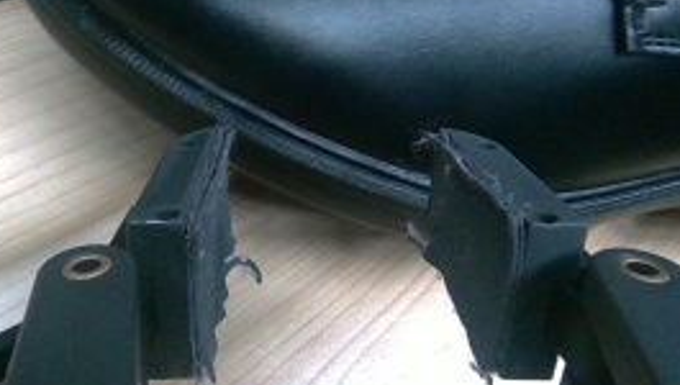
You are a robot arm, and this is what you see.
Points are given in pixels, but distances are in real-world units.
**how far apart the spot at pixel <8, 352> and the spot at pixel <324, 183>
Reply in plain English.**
The distance from the spot at pixel <8, 352> to the spot at pixel <324, 183> is 6.9 centimetres.

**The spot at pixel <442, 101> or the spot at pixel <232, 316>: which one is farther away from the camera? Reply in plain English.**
Of the spot at pixel <442, 101> and the spot at pixel <232, 316>, the more remote from the camera is the spot at pixel <232, 316>.

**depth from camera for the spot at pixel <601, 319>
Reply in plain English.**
The range from the camera to the spot at pixel <601, 319> is 7.2 centimetres.

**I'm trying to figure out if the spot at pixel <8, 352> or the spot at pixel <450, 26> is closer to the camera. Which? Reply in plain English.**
Between the spot at pixel <8, 352> and the spot at pixel <450, 26>, the one that comes first in depth is the spot at pixel <8, 352>.

